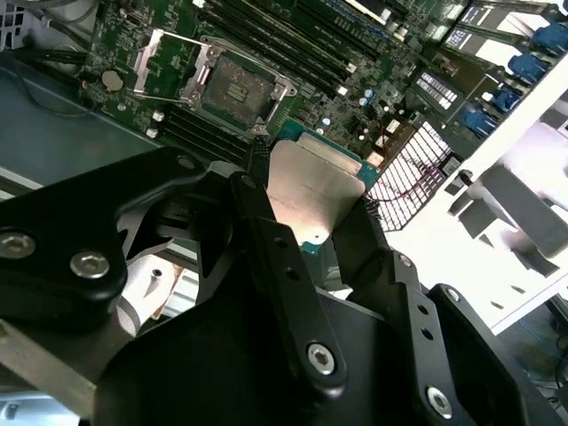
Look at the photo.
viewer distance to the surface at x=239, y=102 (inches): 14.0
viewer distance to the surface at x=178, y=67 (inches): 13.5
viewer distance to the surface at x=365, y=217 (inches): 5.5
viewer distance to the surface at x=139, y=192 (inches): 3.4
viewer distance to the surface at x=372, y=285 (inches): 4.5
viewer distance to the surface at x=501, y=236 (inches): 17.8
